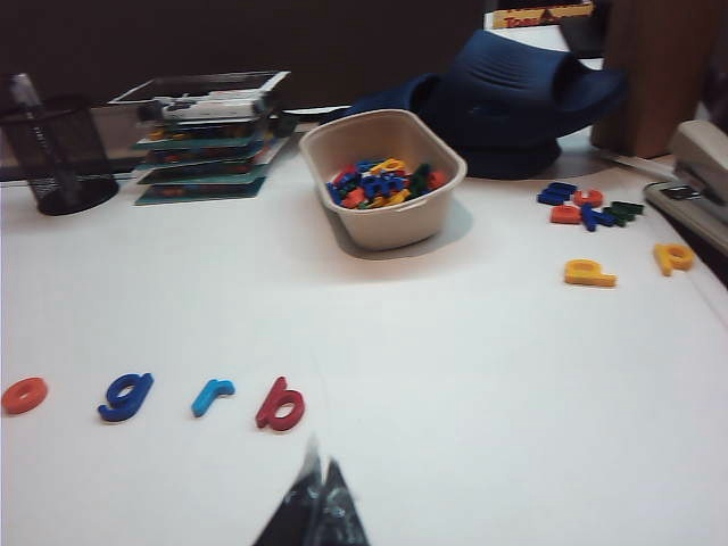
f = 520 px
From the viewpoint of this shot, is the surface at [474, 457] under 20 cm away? nope
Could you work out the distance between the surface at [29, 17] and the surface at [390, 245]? 582 mm
